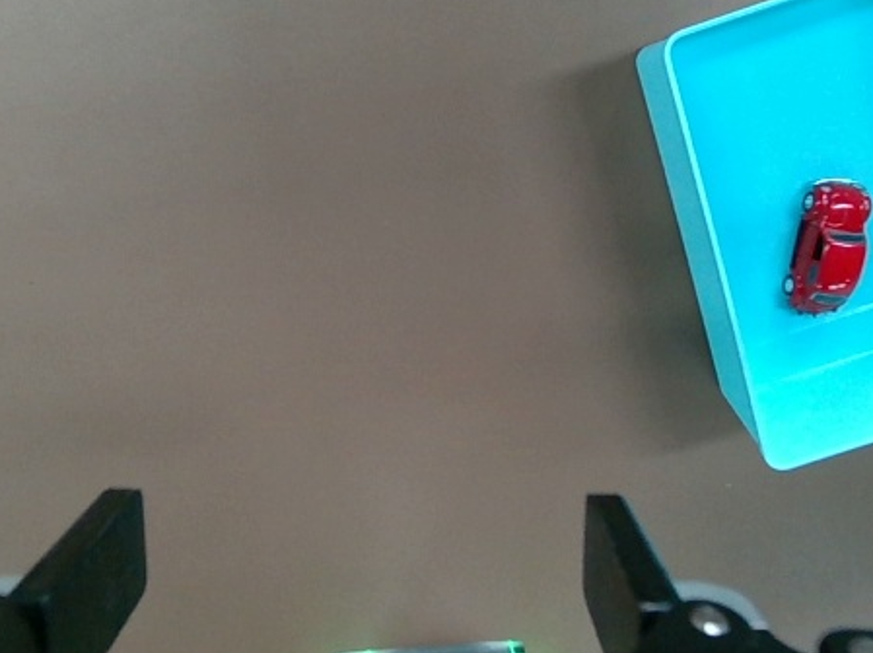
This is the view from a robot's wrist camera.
### Would a gripper entering from the left border of the photo reach the blue box at x=693, y=226 sooner than one entering from the right border?
no

### With x increasing rightward, is the step dx from the image centre to the blue box at x=693, y=226 positive?
yes

### If I add a logo on one half, which half keeps it off the red beetle toy, right or left?
left

